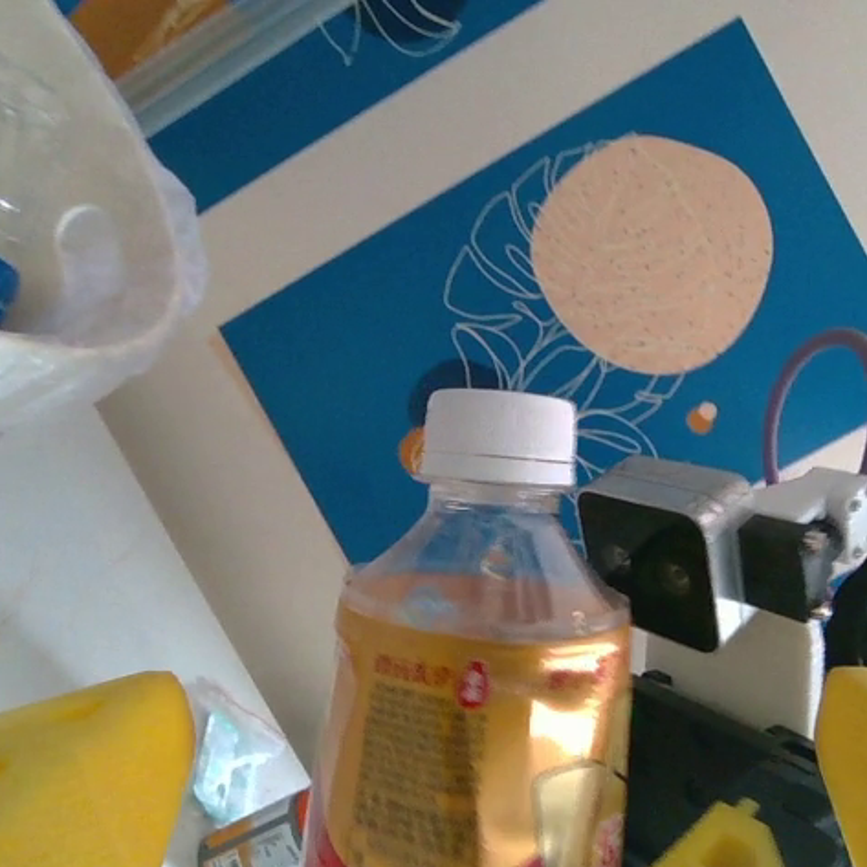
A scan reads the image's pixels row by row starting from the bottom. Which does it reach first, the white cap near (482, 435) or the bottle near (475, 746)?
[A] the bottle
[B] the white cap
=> A
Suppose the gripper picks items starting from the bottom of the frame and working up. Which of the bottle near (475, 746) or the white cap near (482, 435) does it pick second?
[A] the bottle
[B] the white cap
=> B
